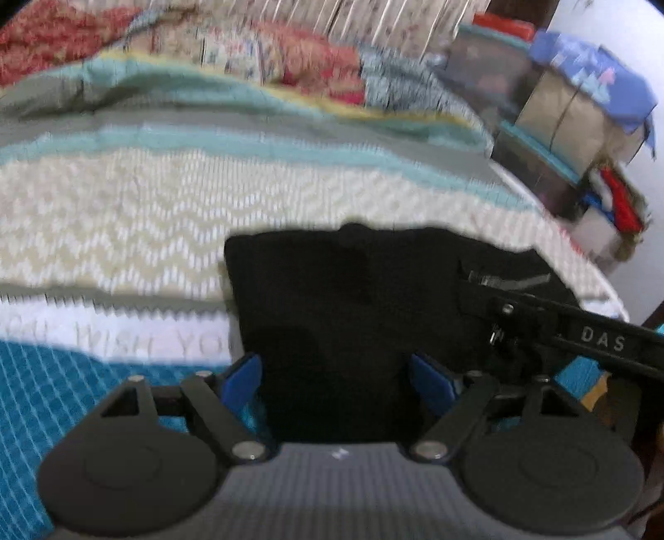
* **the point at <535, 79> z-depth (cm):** 75
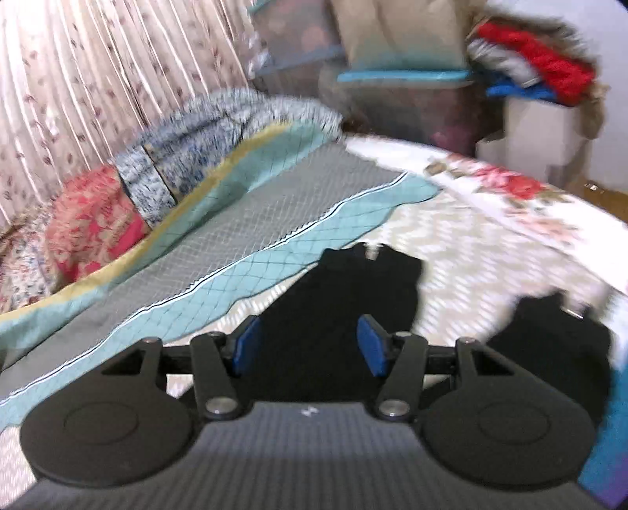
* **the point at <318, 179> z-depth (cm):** 53
